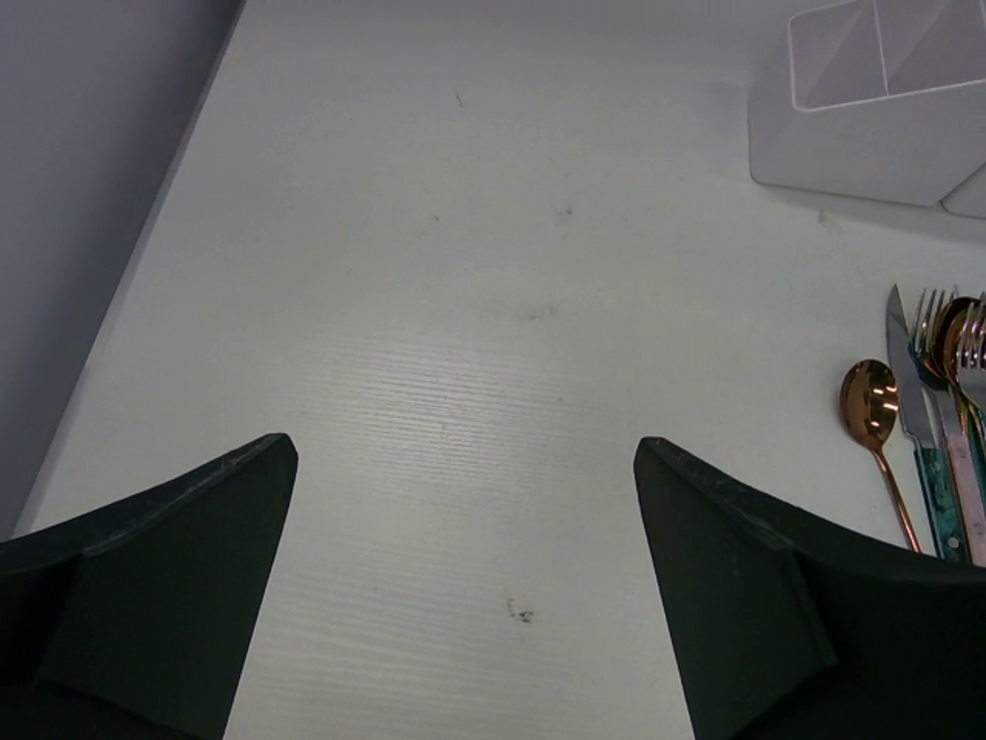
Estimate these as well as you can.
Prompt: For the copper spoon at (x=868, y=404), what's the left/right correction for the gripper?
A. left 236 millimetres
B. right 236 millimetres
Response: B.

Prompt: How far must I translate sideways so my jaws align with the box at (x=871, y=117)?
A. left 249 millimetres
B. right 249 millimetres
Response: B.

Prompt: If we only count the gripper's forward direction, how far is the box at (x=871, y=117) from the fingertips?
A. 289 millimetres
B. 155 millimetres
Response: A.

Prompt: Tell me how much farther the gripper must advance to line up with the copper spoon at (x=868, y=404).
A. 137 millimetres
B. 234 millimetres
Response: A.

